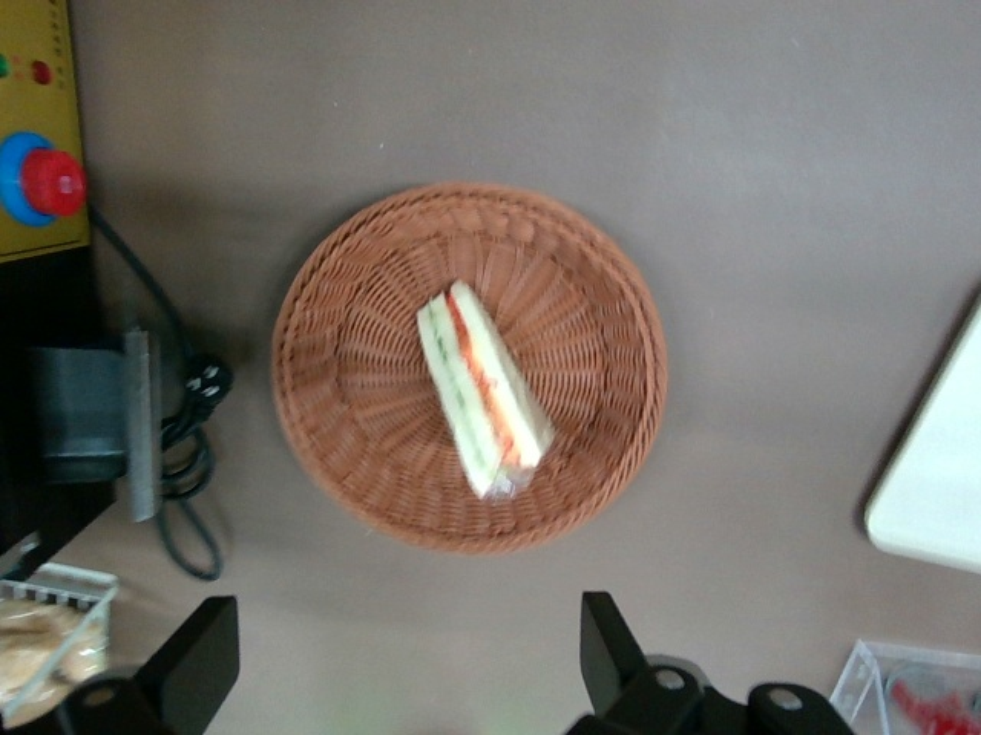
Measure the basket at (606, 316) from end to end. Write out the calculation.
Actual size: about 29.2 cm
Endpoints: (273, 354), (666, 382)
Size in the image = sqrt((666 - 273)^2 + (382 - 354)^2) = 394 px
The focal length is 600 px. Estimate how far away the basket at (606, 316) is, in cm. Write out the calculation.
Depth = focal length * actual size / size in the image = 600 * 29.2 / 394 = 44.5 cm
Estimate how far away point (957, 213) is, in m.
0.45
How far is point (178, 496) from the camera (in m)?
0.51
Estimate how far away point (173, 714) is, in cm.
11.0
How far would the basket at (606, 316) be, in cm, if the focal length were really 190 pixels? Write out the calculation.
Depth = focal length * actual size / size in the image = 190 * 29.2 / 394 = 14.1 cm
